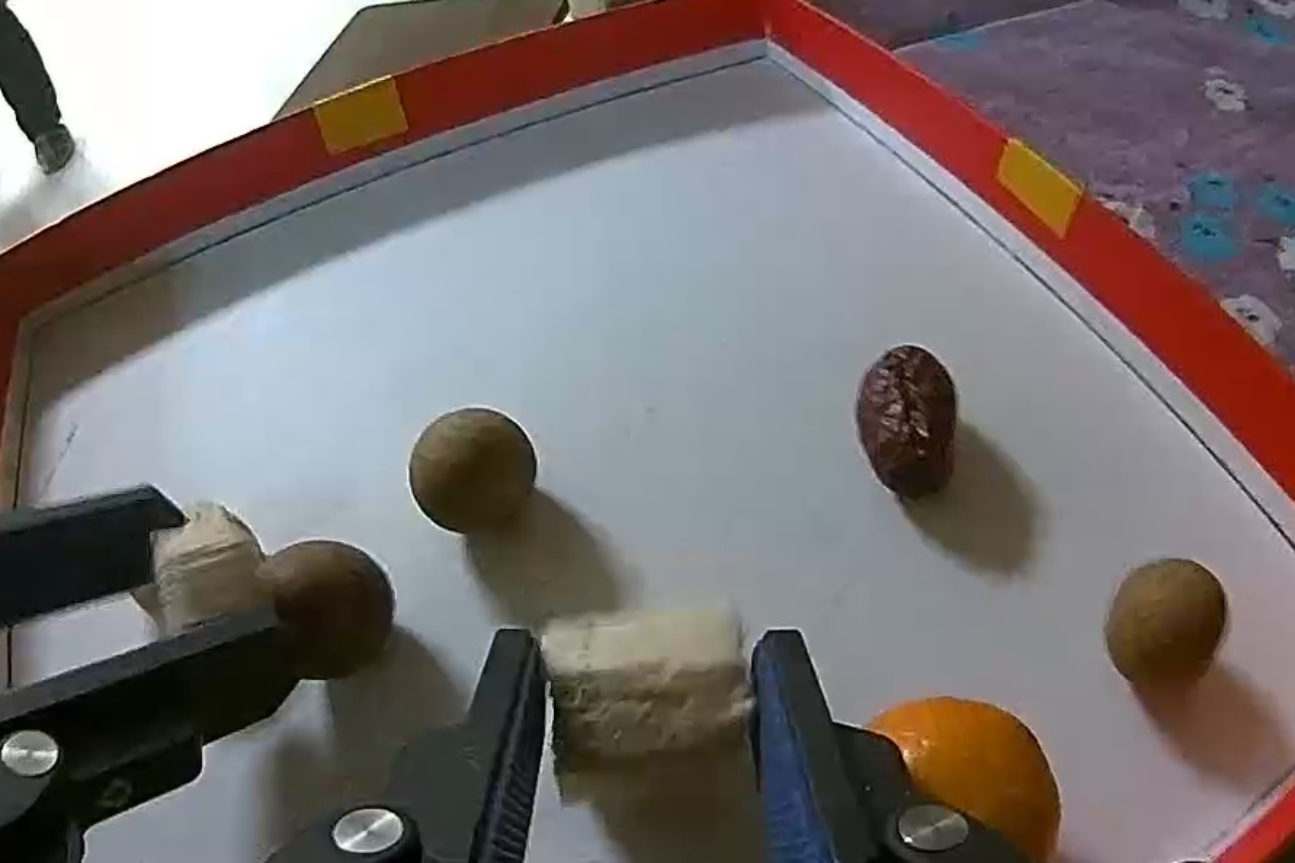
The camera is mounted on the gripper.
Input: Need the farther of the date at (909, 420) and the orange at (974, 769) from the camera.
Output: The date.
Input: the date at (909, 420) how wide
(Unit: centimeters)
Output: Best guess: 1.9 cm.
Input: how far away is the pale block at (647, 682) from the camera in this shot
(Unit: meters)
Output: About 0.111 m.
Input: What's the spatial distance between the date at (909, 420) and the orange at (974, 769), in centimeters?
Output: It comes to 7.0 cm.
